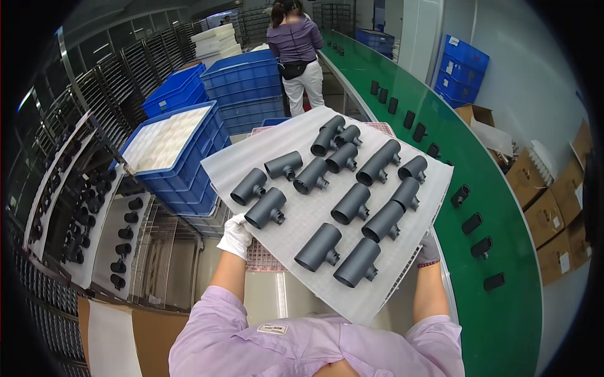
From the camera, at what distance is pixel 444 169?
0.51m

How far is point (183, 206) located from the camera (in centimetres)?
101.8

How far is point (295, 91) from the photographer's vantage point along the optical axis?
1.53 metres

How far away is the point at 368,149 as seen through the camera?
0.61 m

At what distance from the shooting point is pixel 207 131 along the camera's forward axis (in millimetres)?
1010

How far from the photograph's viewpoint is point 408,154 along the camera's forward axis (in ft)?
1.90

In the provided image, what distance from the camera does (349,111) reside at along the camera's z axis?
142.8 centimetres

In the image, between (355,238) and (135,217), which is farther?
(135,217)

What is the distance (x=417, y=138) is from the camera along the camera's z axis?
2.805 ft

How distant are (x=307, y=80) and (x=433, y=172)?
1.35 metres

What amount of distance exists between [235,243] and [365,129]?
582 millimetres

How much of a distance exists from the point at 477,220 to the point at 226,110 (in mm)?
2304

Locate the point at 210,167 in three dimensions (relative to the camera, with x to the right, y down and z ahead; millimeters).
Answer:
(-255, -82, 486)

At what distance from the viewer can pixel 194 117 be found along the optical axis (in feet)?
3.22

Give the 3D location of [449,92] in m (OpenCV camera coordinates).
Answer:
(1.856, -1.333, 1.647)

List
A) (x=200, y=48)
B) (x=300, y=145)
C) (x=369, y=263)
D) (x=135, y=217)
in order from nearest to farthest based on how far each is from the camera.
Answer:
(x=369, y=263) < (x=300, y=145) < (x=135, y=217) < (x=200, y=48)

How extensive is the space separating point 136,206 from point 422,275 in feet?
4.24

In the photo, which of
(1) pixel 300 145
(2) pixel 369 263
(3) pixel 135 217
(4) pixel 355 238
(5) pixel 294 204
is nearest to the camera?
(2) pixel 369 263

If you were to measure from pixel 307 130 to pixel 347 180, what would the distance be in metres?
0.24

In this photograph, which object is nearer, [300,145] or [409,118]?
[300,145]

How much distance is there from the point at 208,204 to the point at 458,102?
2.84 m

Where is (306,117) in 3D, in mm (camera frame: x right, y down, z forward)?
(14, -314, 708)
